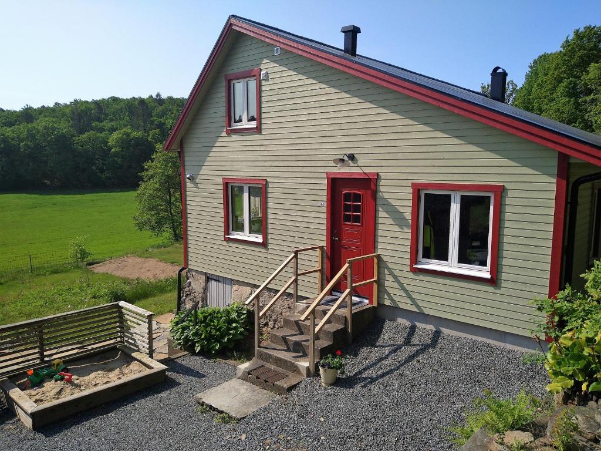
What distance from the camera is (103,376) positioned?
8.42m

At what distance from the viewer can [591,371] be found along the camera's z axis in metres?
4.93

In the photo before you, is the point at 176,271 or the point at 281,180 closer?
the point at 281,180

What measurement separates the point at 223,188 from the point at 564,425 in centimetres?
944

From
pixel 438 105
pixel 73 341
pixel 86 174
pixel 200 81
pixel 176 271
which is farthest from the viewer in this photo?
pixel 86 174

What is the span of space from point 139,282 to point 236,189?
906 cm

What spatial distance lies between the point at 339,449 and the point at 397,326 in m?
3.47

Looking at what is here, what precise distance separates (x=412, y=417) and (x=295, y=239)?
5252 mm

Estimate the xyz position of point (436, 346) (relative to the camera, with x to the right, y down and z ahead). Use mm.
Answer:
(2380, 2123, 7855)

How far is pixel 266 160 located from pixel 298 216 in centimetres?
167

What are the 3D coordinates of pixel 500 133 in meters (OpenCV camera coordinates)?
(3.25, -1.50, 7.30)

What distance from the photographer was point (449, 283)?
8.07m

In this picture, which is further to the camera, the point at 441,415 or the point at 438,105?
the point at 438,105

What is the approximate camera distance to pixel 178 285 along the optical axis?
1380cm

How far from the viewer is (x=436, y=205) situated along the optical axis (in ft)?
26.8

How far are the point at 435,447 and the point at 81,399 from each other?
554cm

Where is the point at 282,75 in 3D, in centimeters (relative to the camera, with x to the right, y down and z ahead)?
(-43, -347, 1037)

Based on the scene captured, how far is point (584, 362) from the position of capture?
484 centimetres

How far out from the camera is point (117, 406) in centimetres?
754

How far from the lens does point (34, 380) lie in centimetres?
800

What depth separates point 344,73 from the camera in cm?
919

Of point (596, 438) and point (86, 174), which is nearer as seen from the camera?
point (596, 438)

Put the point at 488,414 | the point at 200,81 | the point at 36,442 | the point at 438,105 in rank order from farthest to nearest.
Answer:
the point at 200,81, the point at 438,105, the point at 36,442, the point at 488,414
